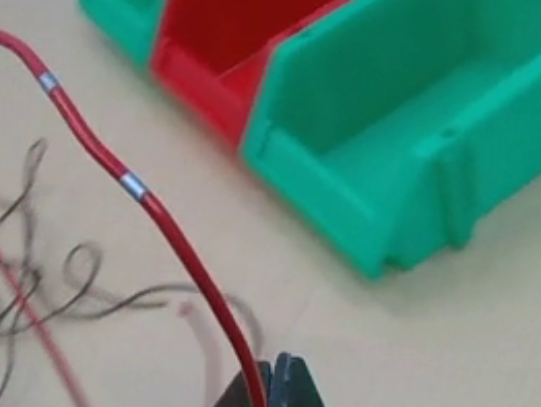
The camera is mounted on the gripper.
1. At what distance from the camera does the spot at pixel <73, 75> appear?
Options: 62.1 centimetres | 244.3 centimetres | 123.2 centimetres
62.1 centimetres
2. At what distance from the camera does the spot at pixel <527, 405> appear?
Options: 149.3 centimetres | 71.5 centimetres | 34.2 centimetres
34.2 centimetres
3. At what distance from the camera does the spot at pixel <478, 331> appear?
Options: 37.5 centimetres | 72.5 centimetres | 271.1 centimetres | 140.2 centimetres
37.5 centimetres
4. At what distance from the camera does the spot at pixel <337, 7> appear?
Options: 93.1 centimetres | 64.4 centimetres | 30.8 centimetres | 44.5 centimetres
44.5 centimetres
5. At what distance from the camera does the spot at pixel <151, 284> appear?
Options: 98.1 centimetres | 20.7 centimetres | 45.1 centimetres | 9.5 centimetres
45.1 centimetres
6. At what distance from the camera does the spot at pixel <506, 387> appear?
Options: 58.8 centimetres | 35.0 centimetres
35.0 centimetres
